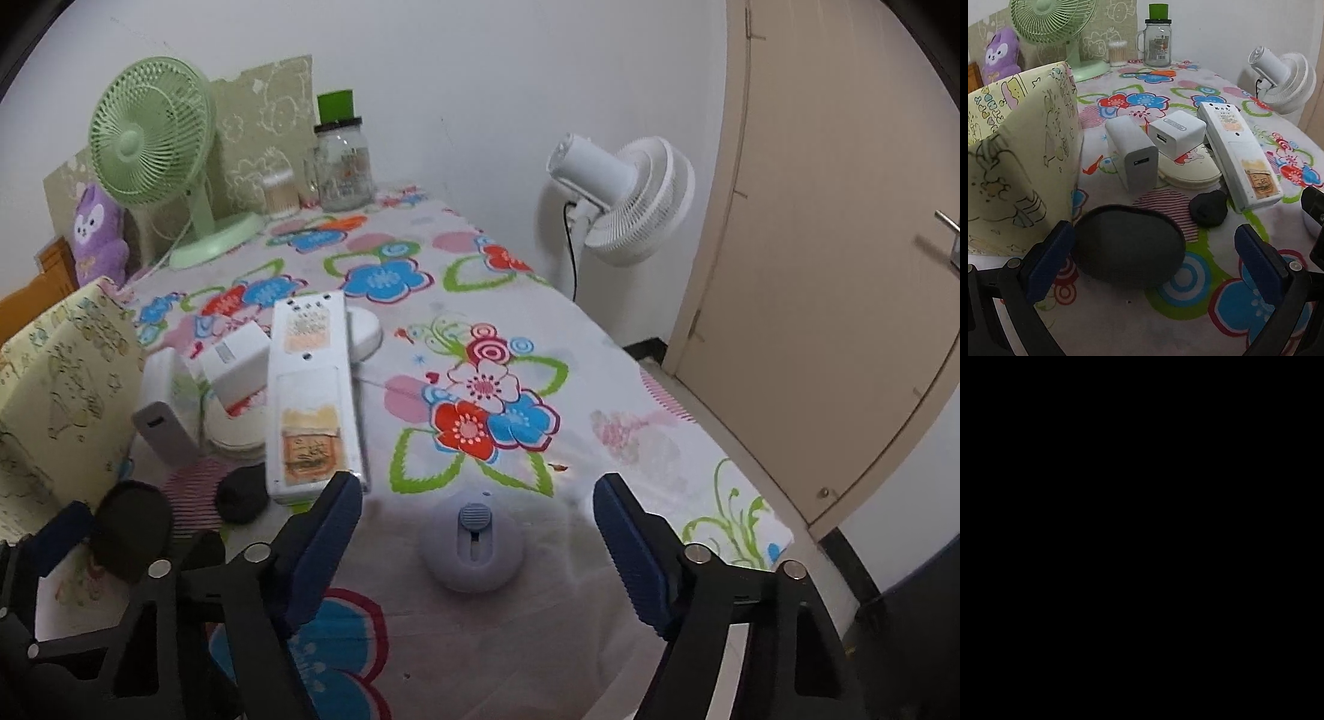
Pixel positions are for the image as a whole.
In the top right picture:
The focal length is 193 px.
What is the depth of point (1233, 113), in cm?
19.0
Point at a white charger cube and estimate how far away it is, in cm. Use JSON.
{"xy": [1177, 133], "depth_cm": 17.0}
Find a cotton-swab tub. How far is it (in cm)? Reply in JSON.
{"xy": [1118, 53], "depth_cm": 48.0}
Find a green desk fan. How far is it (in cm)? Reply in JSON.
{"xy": [1054, 20], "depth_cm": 27.2}
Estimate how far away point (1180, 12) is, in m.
0.495
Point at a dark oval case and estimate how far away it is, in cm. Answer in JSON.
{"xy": [1128, 246], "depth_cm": 11.2}
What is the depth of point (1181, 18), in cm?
50.9
